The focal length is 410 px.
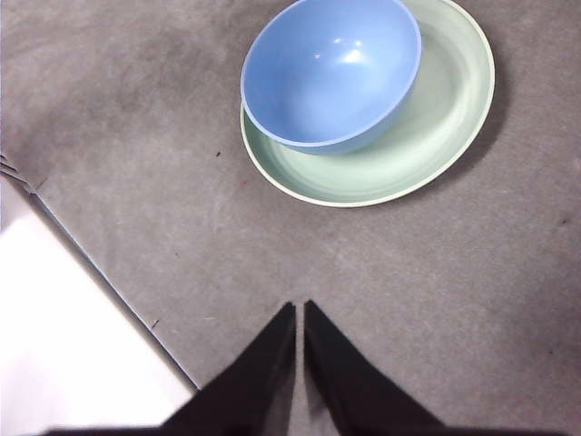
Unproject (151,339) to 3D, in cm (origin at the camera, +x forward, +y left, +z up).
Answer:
(33.3, 11.9, -9.9)

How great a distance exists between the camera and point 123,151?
41.1cm

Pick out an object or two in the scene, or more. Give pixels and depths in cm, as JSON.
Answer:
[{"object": "bowl", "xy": [328, 71], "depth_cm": 35.7}, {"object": "plate", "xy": [427, 137], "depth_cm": 31.1}]

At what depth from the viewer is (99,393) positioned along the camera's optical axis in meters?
0.330

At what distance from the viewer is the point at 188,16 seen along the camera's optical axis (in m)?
0.446

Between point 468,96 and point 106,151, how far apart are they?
13.45 inches

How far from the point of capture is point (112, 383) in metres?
0.330

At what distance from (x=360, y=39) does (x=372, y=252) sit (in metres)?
0.180

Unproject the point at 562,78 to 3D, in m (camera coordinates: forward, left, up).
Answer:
(0.300, -0.194, 0.101)

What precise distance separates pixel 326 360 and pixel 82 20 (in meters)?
0.566

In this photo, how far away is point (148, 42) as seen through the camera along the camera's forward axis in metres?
0.453

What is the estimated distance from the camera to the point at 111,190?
40.0 centimetres

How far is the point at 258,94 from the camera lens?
0.328 m

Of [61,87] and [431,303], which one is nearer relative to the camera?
[431,303]

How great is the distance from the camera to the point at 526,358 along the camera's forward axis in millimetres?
251

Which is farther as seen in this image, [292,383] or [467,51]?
[467,51]

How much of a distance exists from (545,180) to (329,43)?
0.201 metres
